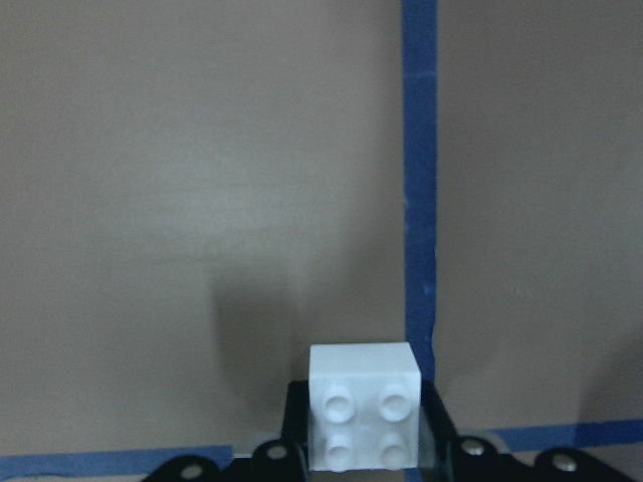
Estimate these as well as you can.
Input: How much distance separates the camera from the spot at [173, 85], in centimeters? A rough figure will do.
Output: The depth is 14 cm.
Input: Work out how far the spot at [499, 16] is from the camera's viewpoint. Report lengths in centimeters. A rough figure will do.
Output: 13 cm or so.
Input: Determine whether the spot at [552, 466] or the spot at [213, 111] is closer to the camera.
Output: Going with the spot at [552, 466].
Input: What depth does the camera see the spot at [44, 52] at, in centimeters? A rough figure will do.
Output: Looks like 13 cm.
